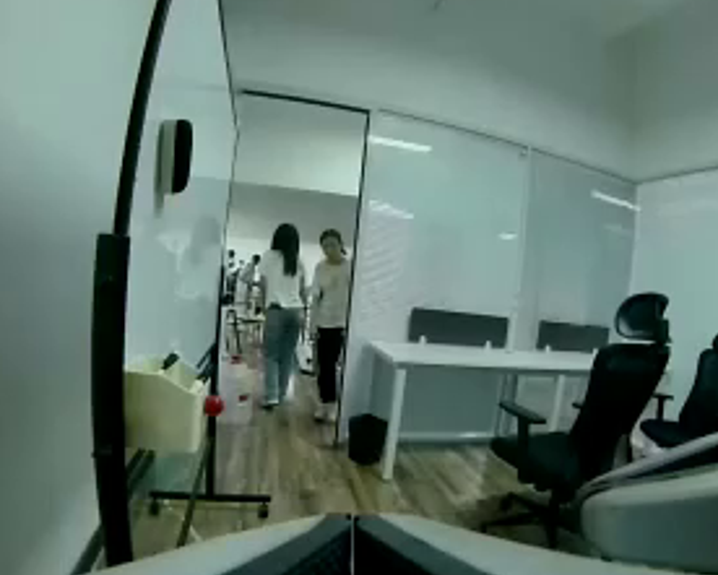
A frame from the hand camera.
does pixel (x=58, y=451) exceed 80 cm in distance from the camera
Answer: no
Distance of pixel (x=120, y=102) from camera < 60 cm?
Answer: yes
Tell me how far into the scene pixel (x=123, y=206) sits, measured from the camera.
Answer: 42.8 cm
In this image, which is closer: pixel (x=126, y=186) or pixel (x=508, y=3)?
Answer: pixel (x=126, y=186)
